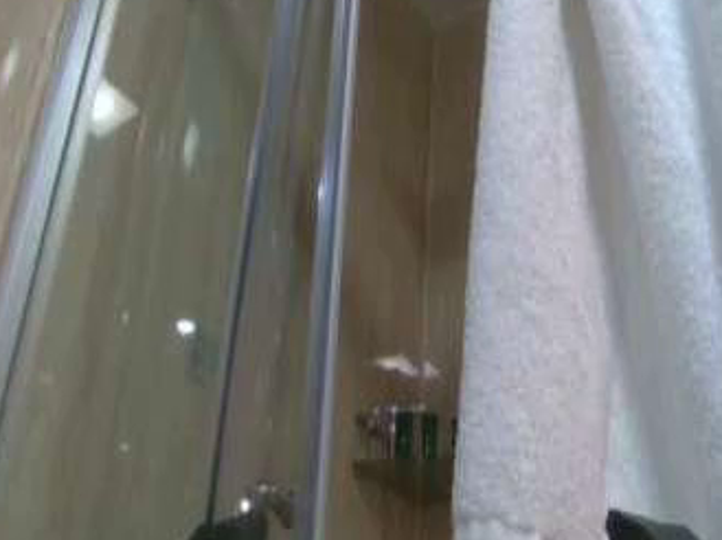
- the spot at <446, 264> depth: 157.3 centimetres
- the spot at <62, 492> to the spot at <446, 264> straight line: 94.3 centimetres
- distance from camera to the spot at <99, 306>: 89.6 centimetres
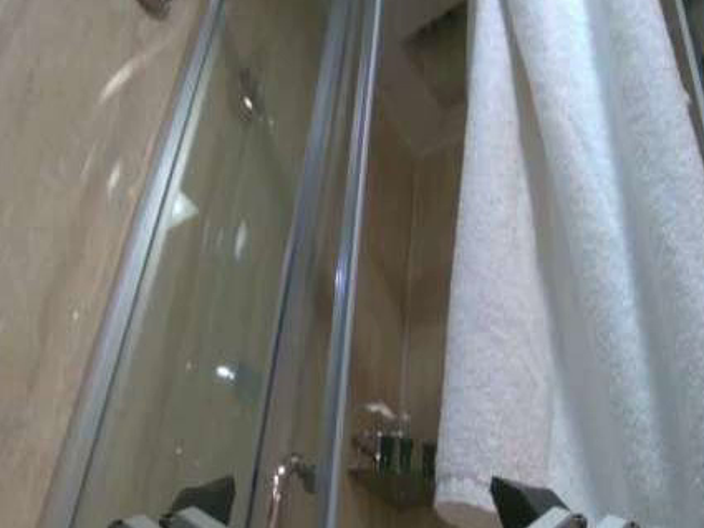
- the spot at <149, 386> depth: 84.9 centimetres
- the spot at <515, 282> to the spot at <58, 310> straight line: 67.9 centimetres
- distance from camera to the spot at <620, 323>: 44.0 centimetres
